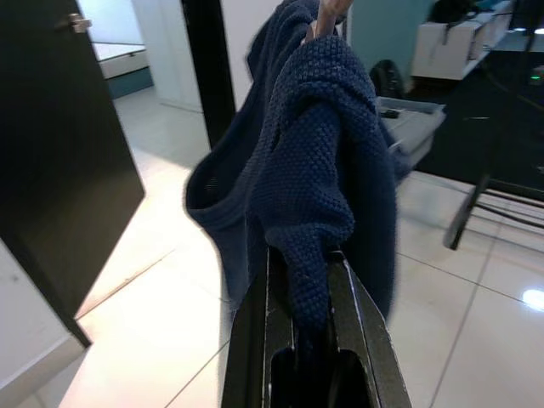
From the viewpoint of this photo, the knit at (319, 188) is 0.078 m away.
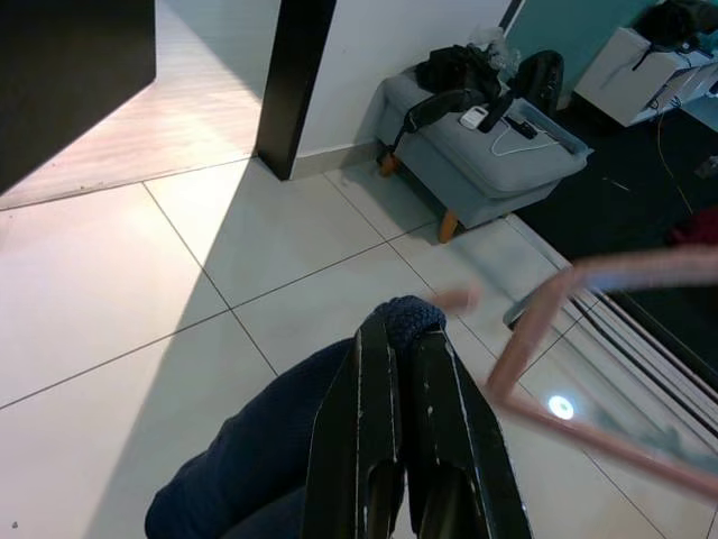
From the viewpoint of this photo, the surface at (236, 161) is 1.312 m away.
